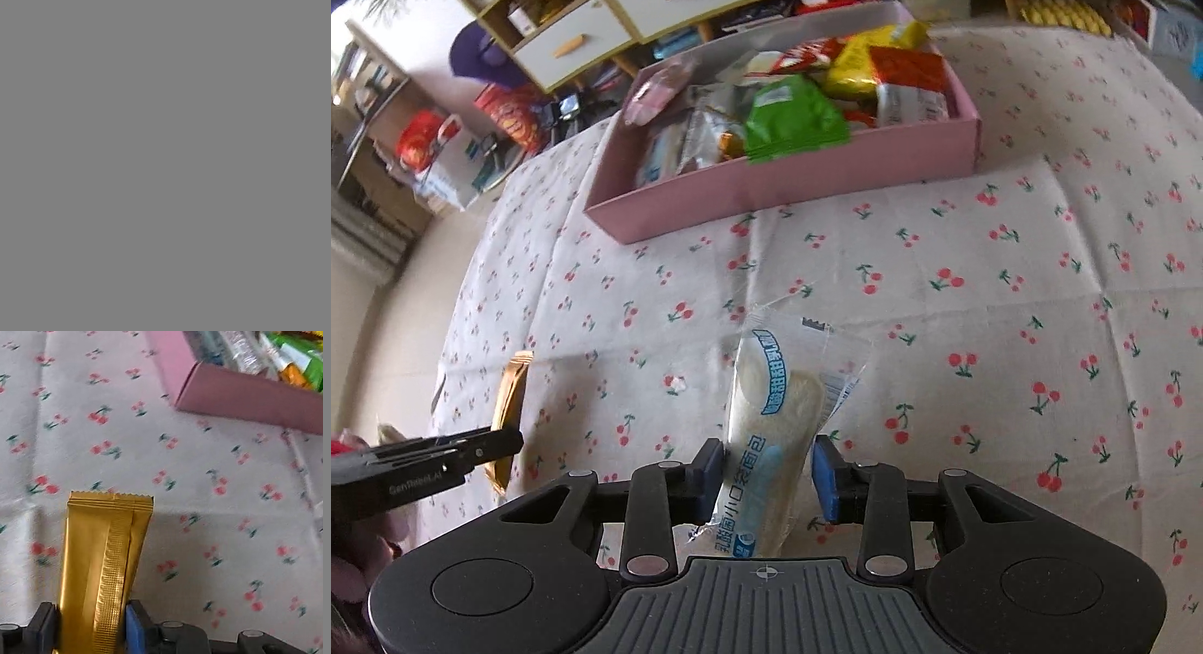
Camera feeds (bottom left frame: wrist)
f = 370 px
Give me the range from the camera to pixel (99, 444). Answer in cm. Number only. 22.4
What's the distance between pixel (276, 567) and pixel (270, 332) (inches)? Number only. 9.4
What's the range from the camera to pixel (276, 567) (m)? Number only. 0.219
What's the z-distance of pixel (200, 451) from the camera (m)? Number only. 0.246
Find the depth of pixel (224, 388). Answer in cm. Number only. 24.5
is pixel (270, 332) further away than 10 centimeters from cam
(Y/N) Y
